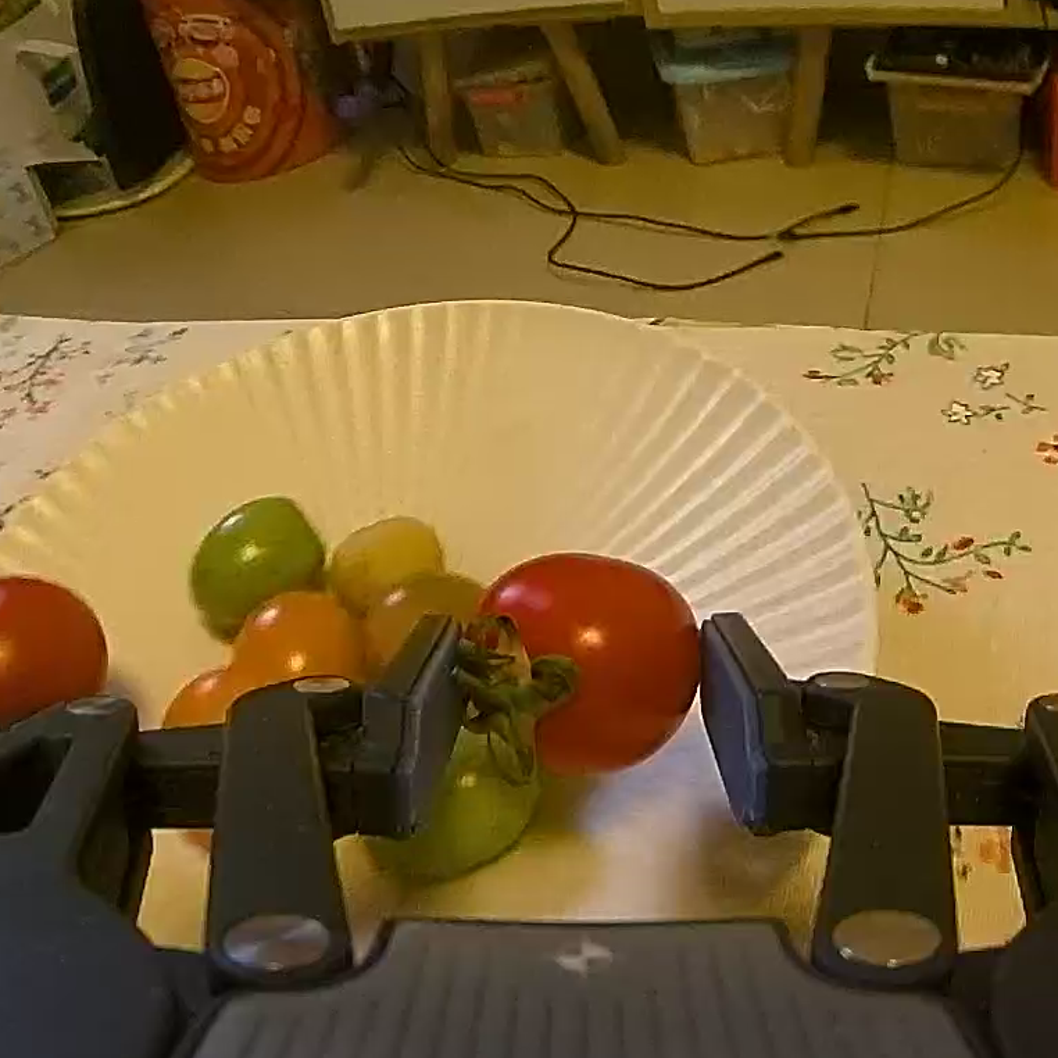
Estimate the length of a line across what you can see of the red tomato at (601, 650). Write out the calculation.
True size ≈ 3.0 cm
Edges: (563, 554), (644, 757)
Size in pixels = √((644 − 563)² + (757 − 554)²) = 219 px
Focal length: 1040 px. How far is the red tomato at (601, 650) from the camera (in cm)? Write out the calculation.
Distance from the camera = focal length × true size ÷ size in pixels = 1040 × 3.0 ÷ 219 = 14.2 cm
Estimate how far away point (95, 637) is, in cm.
18.8
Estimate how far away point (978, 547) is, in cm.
23.6
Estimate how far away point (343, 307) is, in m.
1.058
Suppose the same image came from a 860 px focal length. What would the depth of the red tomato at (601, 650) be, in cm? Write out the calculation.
Distance from the camera = focal length × true size ÷ size in pixels = 860 × 3.0 ÷ 219 = 11.8 cm
